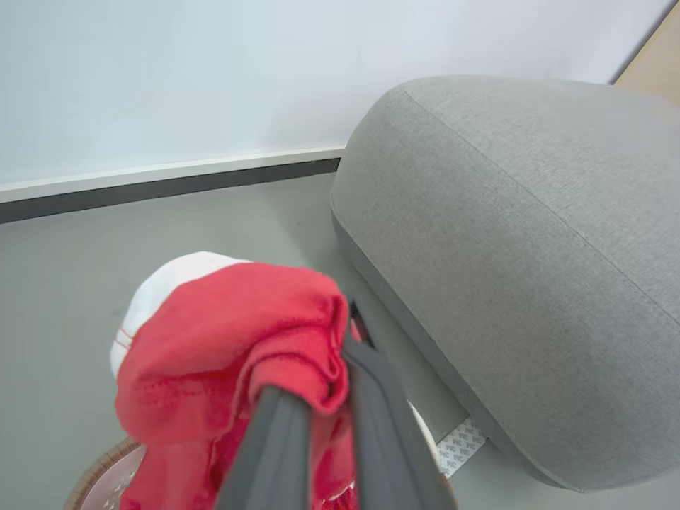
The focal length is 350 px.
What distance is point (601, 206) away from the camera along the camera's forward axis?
35.6 centimetres

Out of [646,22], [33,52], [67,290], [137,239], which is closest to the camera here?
[33,52]

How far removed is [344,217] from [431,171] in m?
0.18

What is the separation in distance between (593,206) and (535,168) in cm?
6.9

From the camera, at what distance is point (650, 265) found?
321 millimetres

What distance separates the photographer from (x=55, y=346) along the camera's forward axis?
0.42 metres

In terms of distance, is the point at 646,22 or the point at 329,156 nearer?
the point at 329,156

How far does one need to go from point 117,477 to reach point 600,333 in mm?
442

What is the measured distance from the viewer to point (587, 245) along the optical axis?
340mm

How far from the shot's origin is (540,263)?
35.5cm

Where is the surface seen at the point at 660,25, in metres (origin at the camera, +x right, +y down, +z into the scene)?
(1.057, -0.758, 1.136)

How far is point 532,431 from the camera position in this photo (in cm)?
39.1

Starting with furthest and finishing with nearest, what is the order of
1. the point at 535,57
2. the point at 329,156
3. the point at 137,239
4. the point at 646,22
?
1. the point at 646,22
2. the point at 535,57
3. the point at 329,156
4. the point at 137,239

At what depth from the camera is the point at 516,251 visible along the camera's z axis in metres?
0.37

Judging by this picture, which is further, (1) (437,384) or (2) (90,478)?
(1) (437,384)

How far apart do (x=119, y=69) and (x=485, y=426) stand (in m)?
0.71

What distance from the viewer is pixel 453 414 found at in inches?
20.73

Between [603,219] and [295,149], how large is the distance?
1.908 ft

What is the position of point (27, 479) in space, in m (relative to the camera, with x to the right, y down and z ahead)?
(-0.335, 0.240, 0.325)

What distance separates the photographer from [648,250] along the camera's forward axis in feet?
1.08

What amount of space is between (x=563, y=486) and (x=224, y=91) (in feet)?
2.45

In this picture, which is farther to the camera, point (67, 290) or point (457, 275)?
point (67, 290)

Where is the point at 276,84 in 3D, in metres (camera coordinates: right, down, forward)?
(-0.114, -0.308, 0.626)
